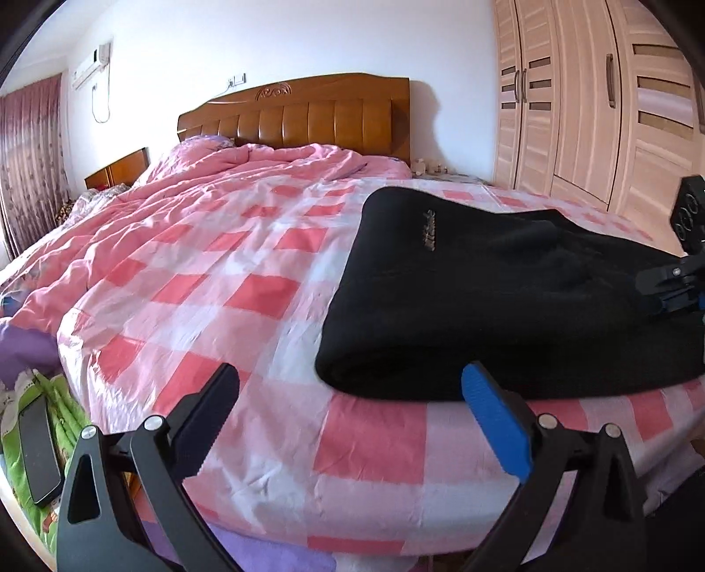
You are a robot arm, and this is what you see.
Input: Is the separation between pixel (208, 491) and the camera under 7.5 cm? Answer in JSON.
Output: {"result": false}
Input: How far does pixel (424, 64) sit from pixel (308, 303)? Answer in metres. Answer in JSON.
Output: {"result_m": 1.860}
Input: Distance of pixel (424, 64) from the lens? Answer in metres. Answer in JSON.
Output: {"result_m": 1.258}
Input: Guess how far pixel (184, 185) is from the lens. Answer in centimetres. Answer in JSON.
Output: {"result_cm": 86.6}
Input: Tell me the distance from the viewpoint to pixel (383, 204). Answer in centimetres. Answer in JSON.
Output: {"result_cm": 24.1}
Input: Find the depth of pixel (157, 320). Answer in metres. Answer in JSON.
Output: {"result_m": 0.208}
